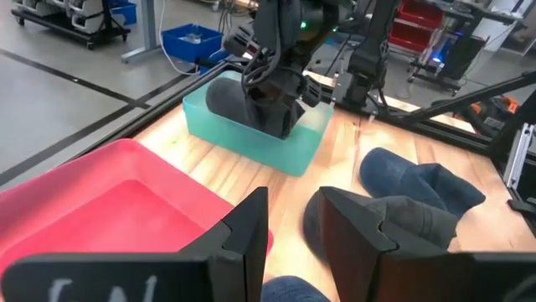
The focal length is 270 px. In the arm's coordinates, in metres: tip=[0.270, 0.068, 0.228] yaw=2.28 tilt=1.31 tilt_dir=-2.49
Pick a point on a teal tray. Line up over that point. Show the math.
Teal tray: at (285, 150)
Spot straight below the gripper: below the picture
Error right in the picture ≈ 0.048 m
Error up in the picture ≈ 0.296 m
Picture right, in the arm's axes = (cos(yaw), sin(yaw)) = (cos(2.28), sin(2.28)) = (-0.651, 0.759)
Picture up, in the arm's axes = (-sin(yaw), cos(yaw)) = (-0.759, -0.651)
Move = error right · picture right + error up · picture up = 0.048 · (-0.651, 0.759) + 0.296 · (-0.759, -0.651) = (-0.256, -0.156) m
Target = tip + move = (0.270, 0.068) + (-0.256, -0.156) = (0.014, -0.088) m
Distance to move = √((-0.256)² + (-0.156)²) = 0.300 m
Lined up before moving (within 0.02 m)? 0.300 ≥ 0.02, so no
